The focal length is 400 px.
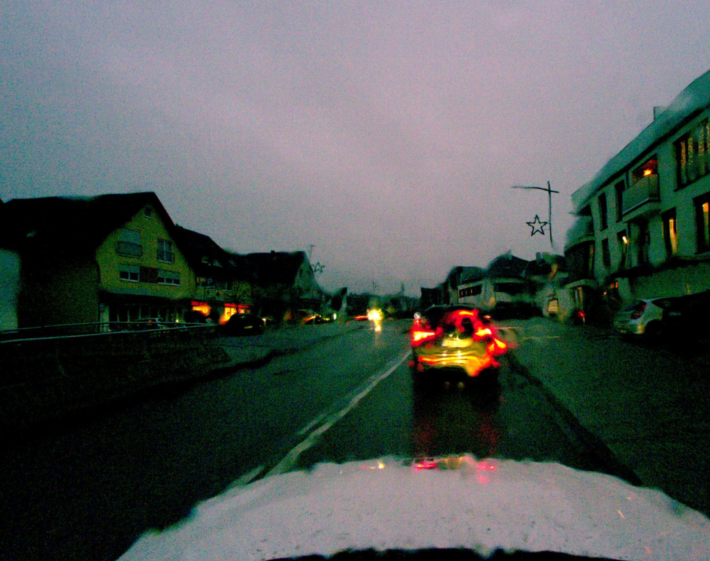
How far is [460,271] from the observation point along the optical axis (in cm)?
745

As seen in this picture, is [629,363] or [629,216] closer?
[629,363]

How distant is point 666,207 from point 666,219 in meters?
0.60

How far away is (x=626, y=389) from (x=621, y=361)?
3.13m

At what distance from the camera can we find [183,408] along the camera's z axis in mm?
6978

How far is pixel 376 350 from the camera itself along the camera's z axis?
14954 millimetres

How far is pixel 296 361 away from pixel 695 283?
17088 mm

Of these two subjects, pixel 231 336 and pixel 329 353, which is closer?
pixel 329 353

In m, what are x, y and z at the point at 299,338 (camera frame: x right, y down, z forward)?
(-2.68, 3.00, 21.29)

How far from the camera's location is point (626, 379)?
665 cm

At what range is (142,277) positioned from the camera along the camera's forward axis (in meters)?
38.7

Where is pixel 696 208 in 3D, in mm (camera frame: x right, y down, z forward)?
(15030, -3188, 15323)

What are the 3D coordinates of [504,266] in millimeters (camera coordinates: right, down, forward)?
(27507, -2608, 69378)

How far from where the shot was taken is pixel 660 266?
15473 mm

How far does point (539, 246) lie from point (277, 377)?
17.6 meters

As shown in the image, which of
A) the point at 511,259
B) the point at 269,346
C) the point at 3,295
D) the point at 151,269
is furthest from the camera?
the point at 511,259

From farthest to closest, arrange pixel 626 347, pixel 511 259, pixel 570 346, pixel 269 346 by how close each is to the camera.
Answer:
1. pixel 511 259
2. pixel 269 346
3. pixel 570 346
4. pixel 626 347

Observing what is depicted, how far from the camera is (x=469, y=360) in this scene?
7.30 meters

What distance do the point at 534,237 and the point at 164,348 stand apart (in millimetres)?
19045

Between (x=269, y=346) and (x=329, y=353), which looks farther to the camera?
(x=269, y=346)

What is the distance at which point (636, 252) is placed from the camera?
67.1ft

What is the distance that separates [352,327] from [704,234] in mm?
24869

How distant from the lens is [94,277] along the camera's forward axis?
112 ft
